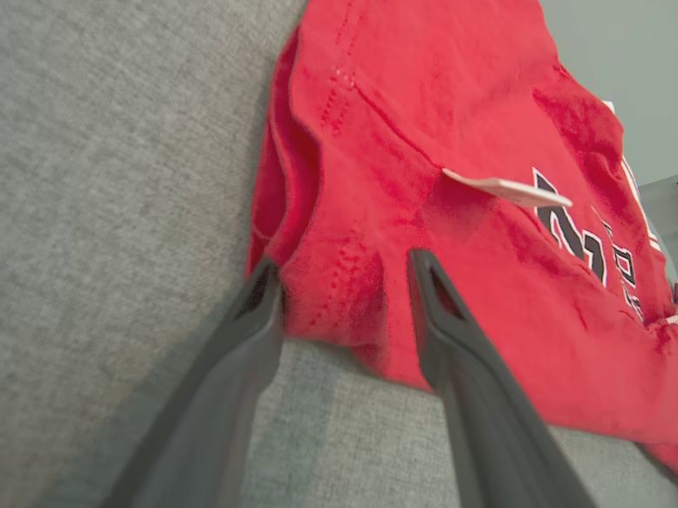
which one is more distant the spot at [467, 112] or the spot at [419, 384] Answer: the spot at [467, 112]
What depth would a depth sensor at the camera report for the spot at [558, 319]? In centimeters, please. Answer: 17.6 cm
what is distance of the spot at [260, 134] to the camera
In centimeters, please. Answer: 10.5 cm
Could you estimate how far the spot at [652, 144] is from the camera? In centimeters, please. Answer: 73.6 cm
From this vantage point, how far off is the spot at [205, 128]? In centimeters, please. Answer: 9.5 cm
